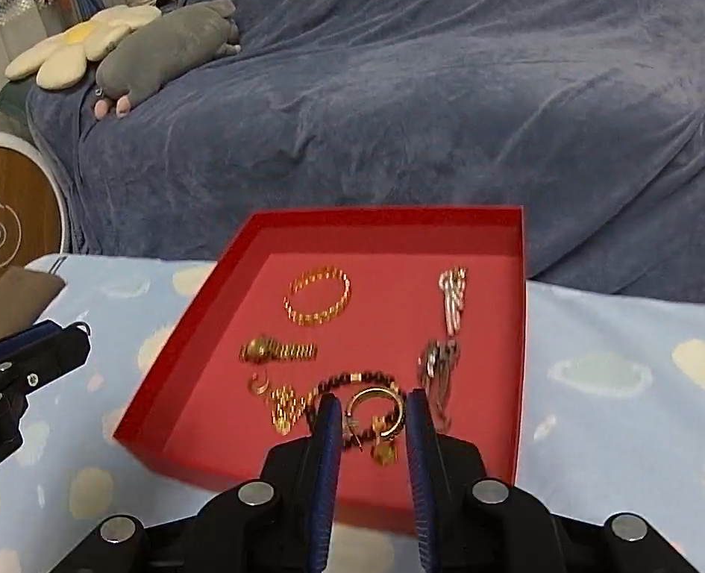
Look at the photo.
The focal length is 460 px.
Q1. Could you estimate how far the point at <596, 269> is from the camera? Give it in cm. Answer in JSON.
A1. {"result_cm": 68.6}

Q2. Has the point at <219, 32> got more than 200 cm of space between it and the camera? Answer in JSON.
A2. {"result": false}

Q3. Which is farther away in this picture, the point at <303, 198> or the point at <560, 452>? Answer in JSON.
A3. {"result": "point at <303, 198>"}

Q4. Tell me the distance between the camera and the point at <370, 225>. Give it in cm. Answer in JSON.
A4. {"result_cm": 38.6}

